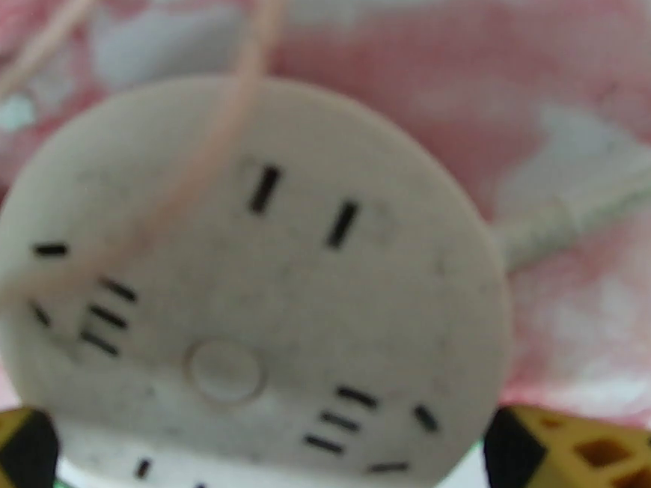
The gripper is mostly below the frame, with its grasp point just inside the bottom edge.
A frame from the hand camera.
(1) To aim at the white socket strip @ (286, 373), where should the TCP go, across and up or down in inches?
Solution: right 0.0 inches and up 0.9 inches
